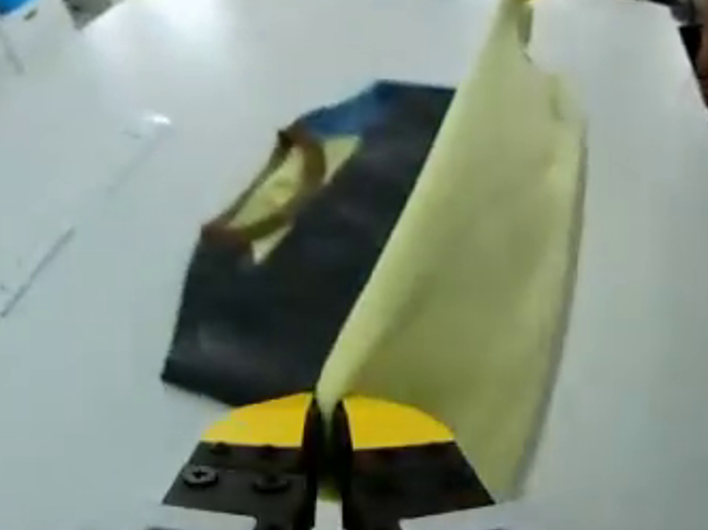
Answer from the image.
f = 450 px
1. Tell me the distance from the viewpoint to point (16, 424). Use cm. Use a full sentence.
From where the picture was taken, point (16, 424) is about 26.9cm away.
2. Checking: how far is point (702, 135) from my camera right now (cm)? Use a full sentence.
From the viewpoint of this photo, point (702, 135) is 32.4cm away.
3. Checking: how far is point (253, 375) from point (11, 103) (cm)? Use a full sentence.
A string stretched from point (253, 375) to point (11, 103) would measure 81.4cm.
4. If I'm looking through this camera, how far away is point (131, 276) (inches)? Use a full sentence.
The camera is separated from point (131, 276) by 13.4in.
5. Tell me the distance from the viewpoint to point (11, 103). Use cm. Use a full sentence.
Point (11, 103) is at a depth of 66.3cm.
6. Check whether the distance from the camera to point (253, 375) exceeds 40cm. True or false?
False
